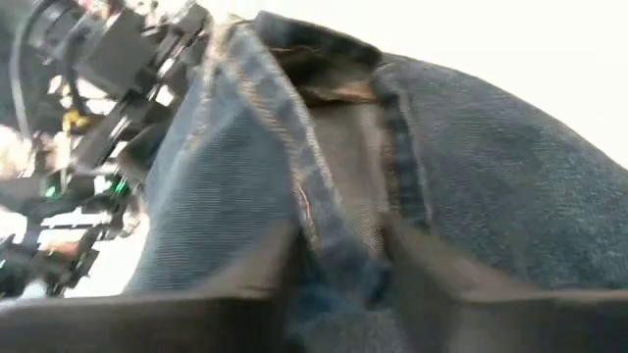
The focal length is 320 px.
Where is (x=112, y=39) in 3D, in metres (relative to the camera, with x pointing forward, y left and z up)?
(0.234, 0.149, 0.102)

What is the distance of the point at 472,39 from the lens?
155 millimetres

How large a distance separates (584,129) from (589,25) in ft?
0.134

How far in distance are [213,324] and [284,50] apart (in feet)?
0.382

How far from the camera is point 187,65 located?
26.4 cm

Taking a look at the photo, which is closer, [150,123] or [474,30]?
[474,30]

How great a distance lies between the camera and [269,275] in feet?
0.210

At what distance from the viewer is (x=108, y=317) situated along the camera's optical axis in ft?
0.115

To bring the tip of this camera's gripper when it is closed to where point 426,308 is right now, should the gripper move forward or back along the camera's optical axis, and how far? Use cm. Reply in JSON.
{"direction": "back", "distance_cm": 3.4}

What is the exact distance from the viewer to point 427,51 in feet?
0.567

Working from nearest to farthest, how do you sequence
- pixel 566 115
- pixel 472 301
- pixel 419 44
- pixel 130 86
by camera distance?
pixel 472 301, pixel 566 115, pixel 419 44, pixel 130 86

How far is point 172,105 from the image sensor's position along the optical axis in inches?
10.85

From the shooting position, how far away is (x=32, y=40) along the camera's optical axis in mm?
250

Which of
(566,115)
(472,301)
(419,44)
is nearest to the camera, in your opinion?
(472,301)

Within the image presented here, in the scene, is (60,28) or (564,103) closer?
(564,103)

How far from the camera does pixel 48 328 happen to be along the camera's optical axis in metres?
0.035

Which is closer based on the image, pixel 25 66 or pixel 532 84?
pixel 532 84

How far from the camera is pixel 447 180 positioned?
0.117 meters

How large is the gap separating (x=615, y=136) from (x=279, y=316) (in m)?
0.133

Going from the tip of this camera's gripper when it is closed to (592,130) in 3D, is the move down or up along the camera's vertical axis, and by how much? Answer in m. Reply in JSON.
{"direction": "up", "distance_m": 0.036}

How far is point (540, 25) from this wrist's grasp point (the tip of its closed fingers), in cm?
12.3

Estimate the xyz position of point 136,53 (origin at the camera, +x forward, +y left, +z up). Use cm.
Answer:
(24.3, 13.6, 9.5)

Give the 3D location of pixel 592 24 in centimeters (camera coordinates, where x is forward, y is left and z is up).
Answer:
(12.1, -10.8, 5.9)

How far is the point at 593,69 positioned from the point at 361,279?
0.119 meters

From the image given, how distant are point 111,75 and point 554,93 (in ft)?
0.912

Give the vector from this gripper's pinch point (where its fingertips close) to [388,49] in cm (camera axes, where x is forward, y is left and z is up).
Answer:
(8.2, -3.5, 9.6)

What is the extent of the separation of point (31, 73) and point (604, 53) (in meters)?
0.376
